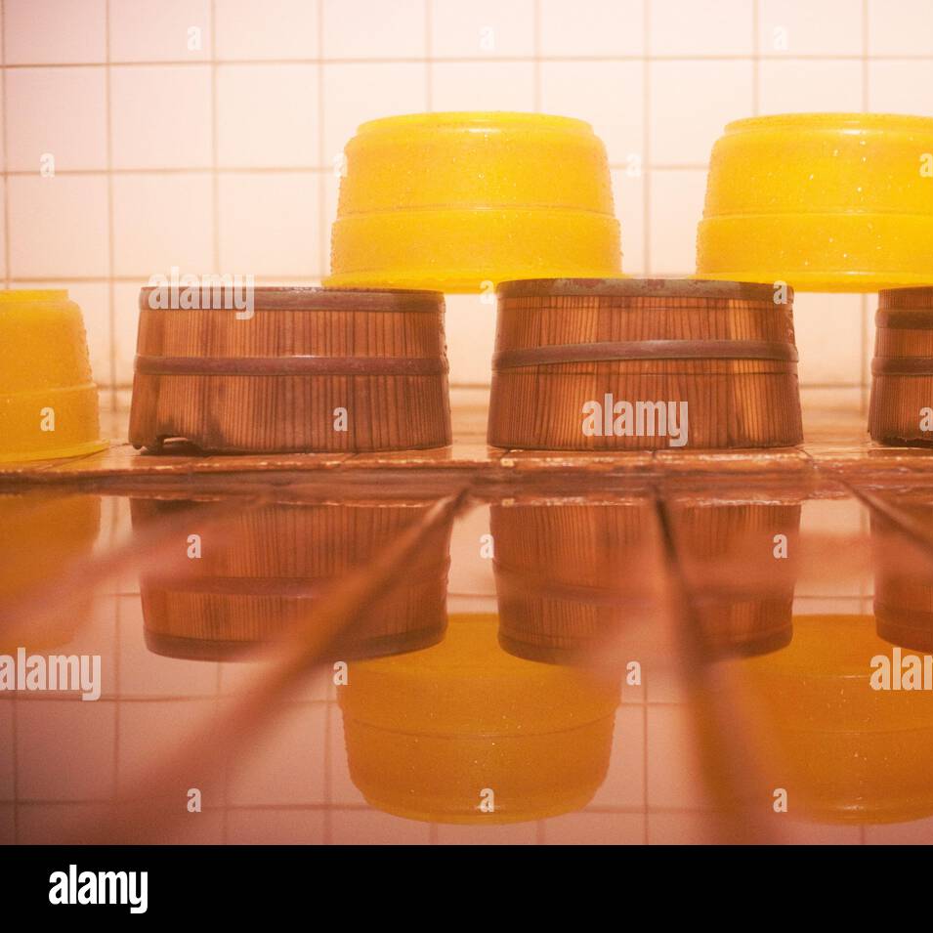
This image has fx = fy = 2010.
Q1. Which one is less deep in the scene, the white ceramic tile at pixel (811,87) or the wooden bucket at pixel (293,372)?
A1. The wooden bucket

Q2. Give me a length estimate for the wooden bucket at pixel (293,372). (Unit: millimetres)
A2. 229 mm

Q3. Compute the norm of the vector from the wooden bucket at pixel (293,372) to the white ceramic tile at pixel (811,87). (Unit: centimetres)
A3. 68.1 cm

